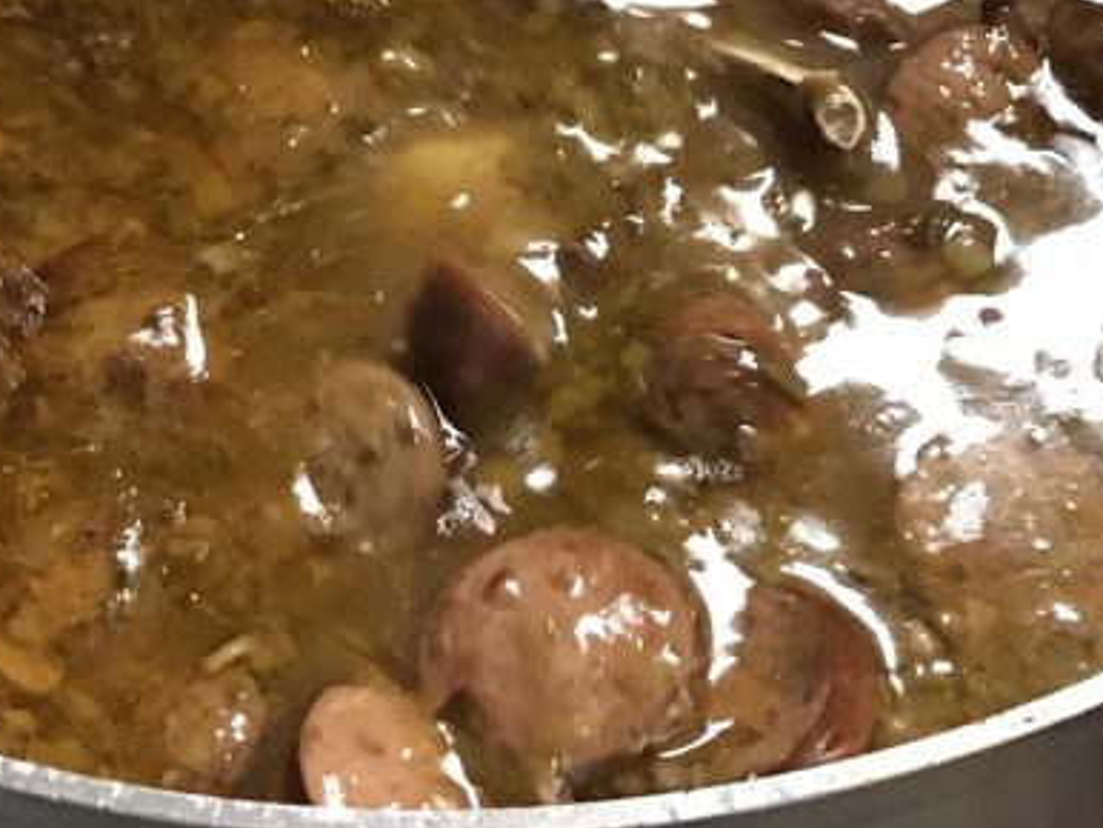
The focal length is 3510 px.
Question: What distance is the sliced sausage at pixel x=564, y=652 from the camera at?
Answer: 47.7 centimetres.

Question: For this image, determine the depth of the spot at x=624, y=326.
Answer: 51.5 centimetres.

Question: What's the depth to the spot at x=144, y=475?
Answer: 50.4 centimetres.

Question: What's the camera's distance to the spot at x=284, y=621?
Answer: 49.3 centimetres.

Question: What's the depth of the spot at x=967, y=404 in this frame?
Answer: 50.8 centimetres.

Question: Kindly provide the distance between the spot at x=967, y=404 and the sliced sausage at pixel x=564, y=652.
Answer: 7.3 centimetres.

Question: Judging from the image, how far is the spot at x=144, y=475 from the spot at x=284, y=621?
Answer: 3.1 centimetres.

